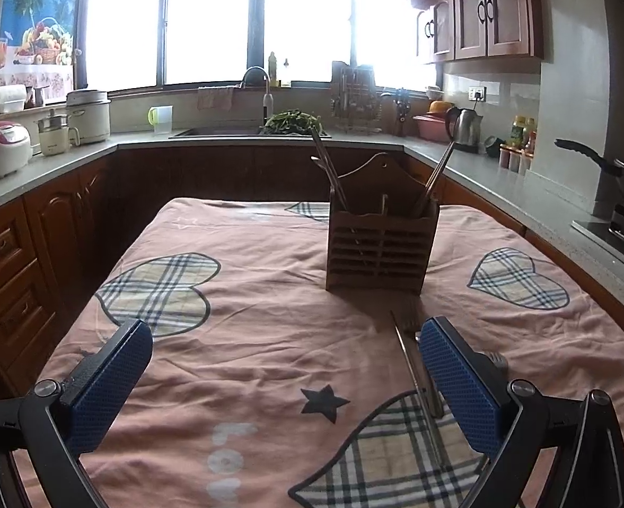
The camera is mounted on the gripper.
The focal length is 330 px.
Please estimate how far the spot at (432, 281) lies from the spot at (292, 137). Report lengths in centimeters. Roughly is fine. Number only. 117
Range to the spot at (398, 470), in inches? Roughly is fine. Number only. 9
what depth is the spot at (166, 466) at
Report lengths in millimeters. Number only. 203
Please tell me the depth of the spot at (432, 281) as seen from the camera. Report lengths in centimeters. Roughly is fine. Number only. 50
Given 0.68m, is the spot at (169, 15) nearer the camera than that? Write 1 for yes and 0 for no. 0
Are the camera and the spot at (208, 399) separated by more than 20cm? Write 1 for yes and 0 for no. 1
